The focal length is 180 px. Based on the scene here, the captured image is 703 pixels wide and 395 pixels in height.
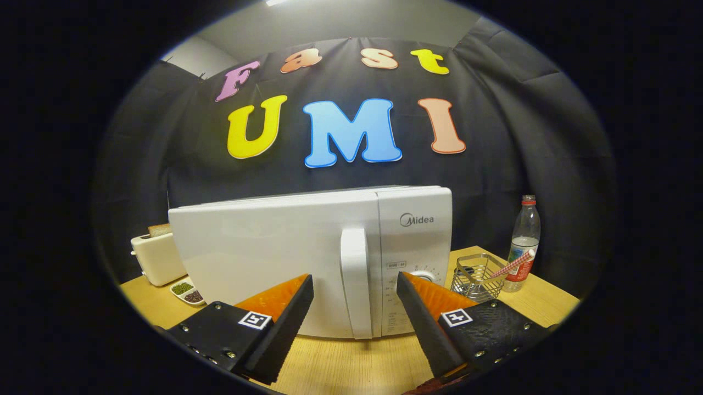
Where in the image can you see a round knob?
(424, 274)

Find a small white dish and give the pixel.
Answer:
(187, 291)

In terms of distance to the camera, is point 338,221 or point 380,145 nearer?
point 338,221

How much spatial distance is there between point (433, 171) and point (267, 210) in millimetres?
579

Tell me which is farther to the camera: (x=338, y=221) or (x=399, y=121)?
(x=399, y=121)

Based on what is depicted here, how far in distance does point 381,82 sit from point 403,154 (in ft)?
1.319

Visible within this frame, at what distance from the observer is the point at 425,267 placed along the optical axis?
0.518ft

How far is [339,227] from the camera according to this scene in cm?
15.1

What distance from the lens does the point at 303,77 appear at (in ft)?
1.943

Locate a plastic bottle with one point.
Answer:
(523, 244)

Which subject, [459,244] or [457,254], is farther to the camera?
[459,244]

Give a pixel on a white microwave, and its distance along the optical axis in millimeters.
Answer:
(274, 258), 156 millimeters

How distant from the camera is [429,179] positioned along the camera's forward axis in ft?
1.931

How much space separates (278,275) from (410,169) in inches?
21.73

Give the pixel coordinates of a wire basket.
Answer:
(476,276)

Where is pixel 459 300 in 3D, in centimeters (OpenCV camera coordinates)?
(6.5, 6.9, 8.4)

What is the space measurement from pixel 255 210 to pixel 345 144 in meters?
0.504

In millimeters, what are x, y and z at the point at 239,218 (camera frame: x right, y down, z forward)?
(-115, 16, 150)

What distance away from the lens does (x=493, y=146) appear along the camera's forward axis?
1.863ft

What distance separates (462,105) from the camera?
0.583 m

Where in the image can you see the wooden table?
(351, 362)

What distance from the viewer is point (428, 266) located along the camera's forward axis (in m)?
0.158

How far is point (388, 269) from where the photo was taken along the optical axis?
0.158 m
